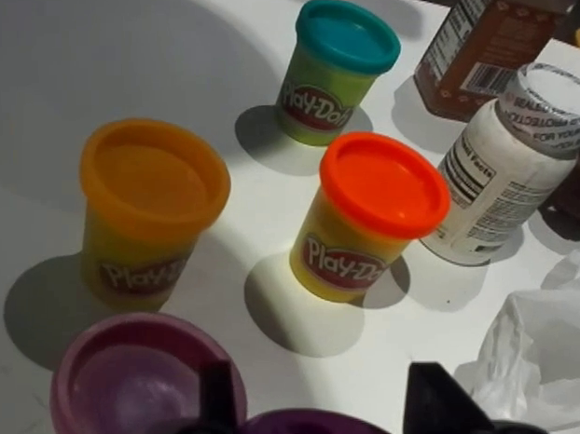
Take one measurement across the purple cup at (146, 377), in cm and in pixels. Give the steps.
Actual size: about 4.9 cm
Edges: (50, 404), (228, 356)
Size in the image = sqrt((228 - 50)^2 + (404 - 356)^2) = 184 px
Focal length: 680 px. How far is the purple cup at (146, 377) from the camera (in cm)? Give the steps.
Depth = focal length * actual size / size in the image = 680 * 4.9 / 184 = 18.1 cm
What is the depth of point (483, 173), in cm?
29.3
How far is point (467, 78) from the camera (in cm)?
38.6
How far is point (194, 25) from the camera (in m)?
0.382
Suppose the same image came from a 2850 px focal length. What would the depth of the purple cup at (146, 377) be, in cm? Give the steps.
Depth = focal length * actual size / size in the image = 2850 * 4.9 / 184 = 75.9 cm
